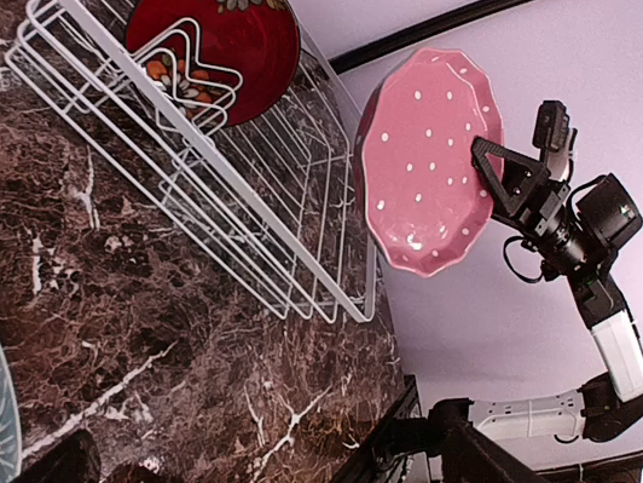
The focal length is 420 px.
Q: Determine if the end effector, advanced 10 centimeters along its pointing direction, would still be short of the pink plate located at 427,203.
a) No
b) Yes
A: b) Yes
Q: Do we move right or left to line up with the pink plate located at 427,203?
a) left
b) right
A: b) right
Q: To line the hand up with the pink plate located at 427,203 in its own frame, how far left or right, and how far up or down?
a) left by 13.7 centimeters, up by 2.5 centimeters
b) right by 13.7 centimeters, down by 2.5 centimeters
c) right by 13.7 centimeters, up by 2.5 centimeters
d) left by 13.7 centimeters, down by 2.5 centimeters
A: b) right by 13.7 centimeters, down by 2.5 centimeters
